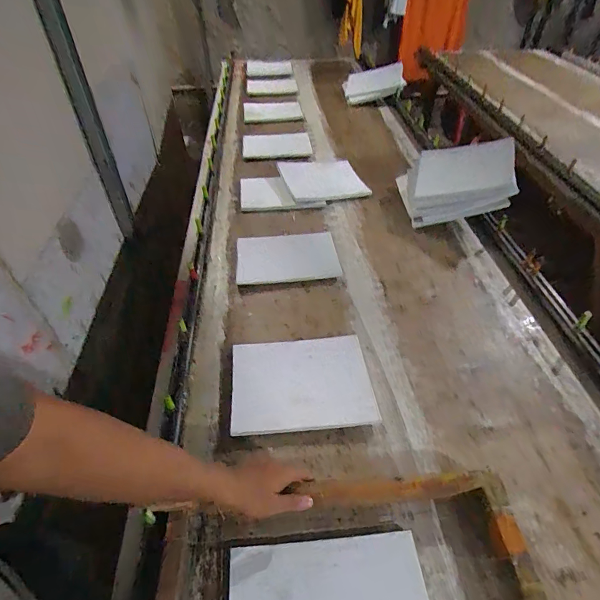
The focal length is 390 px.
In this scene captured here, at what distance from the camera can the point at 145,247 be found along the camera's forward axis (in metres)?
1.100

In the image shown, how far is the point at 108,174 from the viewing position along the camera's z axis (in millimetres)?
1177

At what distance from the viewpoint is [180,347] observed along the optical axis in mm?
805

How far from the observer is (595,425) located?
0.689 metres

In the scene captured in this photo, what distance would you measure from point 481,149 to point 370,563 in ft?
3.261

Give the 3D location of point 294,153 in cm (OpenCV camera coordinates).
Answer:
(-2.1, -51.3, 136.2)

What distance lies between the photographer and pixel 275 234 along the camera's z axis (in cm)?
110.9

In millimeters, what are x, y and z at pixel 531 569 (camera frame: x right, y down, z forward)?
(308, 359, 517)

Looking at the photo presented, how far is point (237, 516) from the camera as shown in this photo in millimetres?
590

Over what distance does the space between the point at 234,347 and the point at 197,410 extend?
0.150 meters

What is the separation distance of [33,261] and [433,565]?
3.440 ft

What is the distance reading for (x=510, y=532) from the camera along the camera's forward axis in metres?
0.544

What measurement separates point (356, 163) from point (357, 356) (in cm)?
100.9

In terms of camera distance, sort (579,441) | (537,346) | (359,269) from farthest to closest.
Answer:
(359,269), (537,346), (579,441)

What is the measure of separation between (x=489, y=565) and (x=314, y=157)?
1190mm

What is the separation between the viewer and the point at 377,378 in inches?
31.39

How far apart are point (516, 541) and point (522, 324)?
0.471 m

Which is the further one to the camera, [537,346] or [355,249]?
[355,249]

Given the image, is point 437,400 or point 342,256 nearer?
point 437,400

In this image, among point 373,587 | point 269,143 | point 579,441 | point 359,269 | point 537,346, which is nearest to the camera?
point 373,587

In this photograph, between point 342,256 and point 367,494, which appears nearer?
point 367,494

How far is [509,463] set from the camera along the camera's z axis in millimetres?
669

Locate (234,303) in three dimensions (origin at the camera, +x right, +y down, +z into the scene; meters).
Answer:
(-0.156, 0.008, 0.927)
